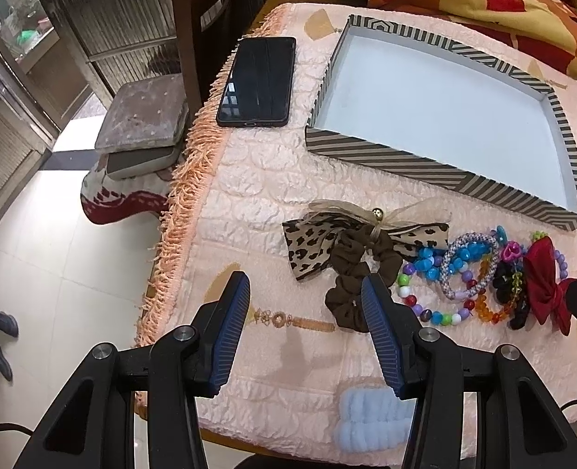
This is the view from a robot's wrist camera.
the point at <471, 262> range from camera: 0.209 m
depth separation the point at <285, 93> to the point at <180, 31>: 0.049 m
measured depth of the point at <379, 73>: 0.288 m
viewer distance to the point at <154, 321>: 0.212 m
